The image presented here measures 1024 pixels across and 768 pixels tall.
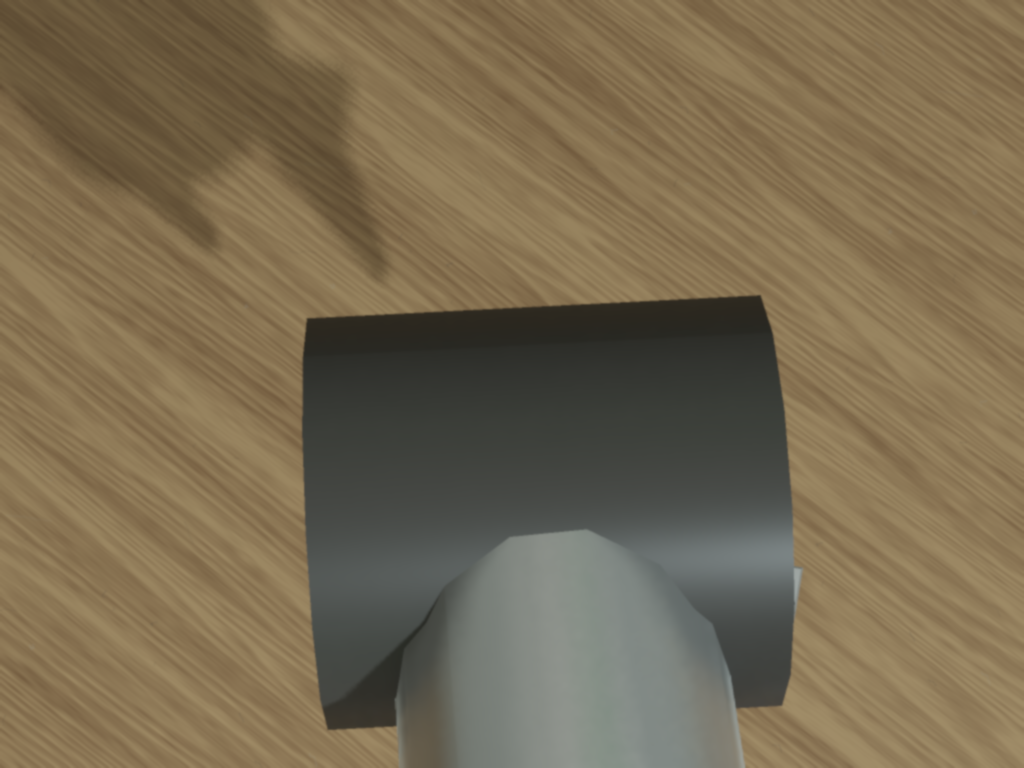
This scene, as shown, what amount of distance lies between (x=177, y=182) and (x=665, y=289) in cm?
19.3

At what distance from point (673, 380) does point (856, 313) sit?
0.576m

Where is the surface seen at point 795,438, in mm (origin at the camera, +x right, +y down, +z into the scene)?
(107, 21, 921)

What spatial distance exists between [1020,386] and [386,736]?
10.77 inches

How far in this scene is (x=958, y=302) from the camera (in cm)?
93.4

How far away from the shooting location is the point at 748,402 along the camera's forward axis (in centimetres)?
36.4

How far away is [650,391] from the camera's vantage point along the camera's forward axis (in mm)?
366

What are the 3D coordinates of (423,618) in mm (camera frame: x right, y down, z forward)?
(-13, 35, 362)

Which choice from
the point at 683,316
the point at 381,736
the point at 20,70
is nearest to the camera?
the point at 683,316

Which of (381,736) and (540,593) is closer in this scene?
(540,593)

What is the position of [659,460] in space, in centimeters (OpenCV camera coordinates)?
(2.2, 1.1, 36.1)

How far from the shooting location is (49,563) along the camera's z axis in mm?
909

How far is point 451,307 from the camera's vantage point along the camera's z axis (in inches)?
36.74

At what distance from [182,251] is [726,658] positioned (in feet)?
1.962

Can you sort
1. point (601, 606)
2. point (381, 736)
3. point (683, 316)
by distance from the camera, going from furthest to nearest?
point (381, 736), point (683, 316), point (601, 606)

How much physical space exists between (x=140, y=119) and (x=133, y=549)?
170 millimetres

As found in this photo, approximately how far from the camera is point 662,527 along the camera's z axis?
1.181 feet

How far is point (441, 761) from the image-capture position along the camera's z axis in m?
0.347

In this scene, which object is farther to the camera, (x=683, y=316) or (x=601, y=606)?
(x=683, y=316)

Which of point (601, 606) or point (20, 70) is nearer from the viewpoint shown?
point (601, 606)

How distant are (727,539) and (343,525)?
0.186 feet

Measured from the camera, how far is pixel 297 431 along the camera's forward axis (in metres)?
0.922

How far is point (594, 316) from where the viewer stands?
1.250 feet
